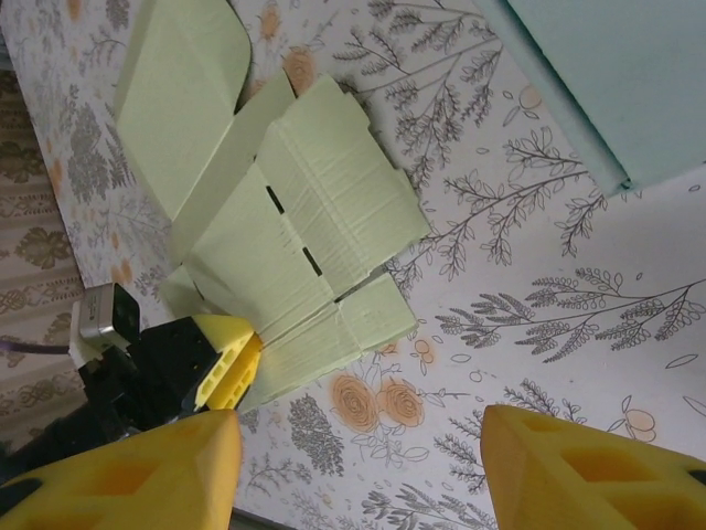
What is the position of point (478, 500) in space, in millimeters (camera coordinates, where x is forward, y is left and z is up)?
(228, -65, -126)

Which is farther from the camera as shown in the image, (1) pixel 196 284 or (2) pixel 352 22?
(1) pixel 196 284

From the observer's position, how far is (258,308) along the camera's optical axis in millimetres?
308

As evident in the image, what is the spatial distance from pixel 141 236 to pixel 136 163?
3.28 inches

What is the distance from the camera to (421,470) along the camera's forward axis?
251 mm

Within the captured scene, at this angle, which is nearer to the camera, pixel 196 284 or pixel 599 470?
pixel 599 470

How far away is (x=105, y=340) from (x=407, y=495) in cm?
22.7

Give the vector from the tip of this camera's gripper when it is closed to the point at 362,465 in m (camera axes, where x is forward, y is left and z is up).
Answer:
(0.194, -0.003, -0.099)

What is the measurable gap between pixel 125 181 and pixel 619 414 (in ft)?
1.528

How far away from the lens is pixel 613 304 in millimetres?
164

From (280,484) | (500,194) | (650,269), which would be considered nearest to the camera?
(650,269)

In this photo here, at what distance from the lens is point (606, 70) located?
11.5 cm

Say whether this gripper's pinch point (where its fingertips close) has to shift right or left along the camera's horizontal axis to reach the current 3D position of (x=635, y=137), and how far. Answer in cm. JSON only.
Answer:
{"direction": "right", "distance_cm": 7.4}

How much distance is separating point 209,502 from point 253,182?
219mm

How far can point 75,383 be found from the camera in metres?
0.659

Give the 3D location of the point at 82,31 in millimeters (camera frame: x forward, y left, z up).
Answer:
(437, 281, 239)

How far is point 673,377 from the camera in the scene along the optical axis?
0.511 feet

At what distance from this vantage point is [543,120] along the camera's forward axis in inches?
6.56

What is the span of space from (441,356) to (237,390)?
0.162 m

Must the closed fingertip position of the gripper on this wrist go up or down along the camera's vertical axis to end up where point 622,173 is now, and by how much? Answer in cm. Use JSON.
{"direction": "up", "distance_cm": 6.1}

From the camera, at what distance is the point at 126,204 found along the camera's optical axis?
459mm

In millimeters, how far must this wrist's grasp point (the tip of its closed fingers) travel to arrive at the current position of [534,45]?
118

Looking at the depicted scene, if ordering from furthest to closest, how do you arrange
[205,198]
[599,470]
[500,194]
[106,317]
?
[205,198] → [106,317] → [500,194] → [599,470]

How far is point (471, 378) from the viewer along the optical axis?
0.215 meters

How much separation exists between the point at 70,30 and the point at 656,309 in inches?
22.89

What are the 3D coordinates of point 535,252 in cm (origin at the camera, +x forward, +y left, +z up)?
(18.0, -7.5, 0.5)

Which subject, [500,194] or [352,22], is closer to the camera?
[500,194]
